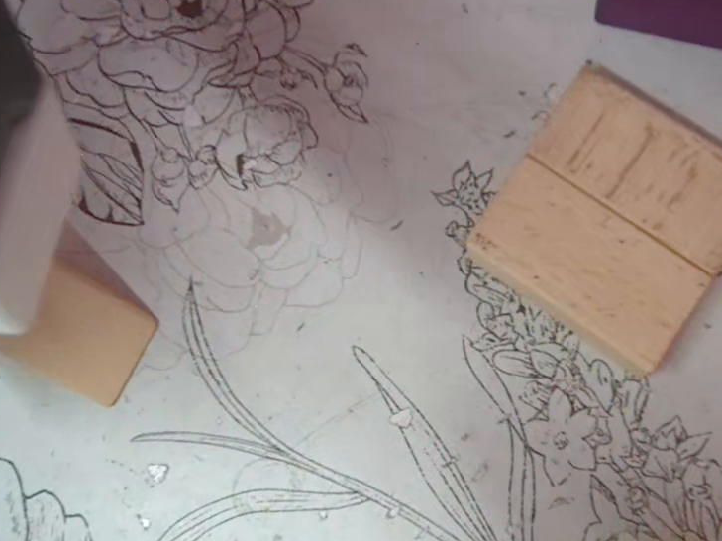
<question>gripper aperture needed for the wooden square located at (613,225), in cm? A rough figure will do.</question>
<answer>Probably around 6 cm.</answer>
